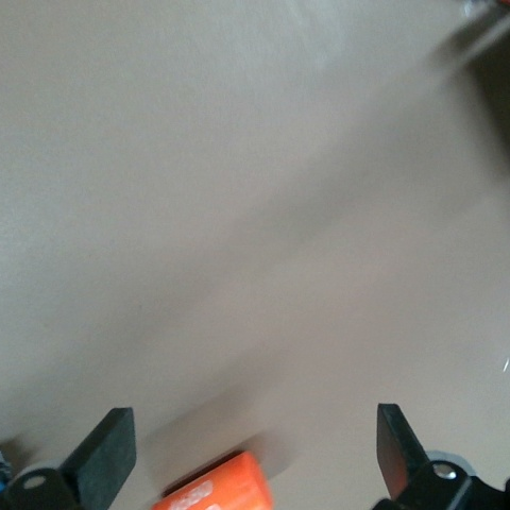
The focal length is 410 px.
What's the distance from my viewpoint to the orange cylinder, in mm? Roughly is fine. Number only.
297
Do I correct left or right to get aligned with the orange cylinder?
left
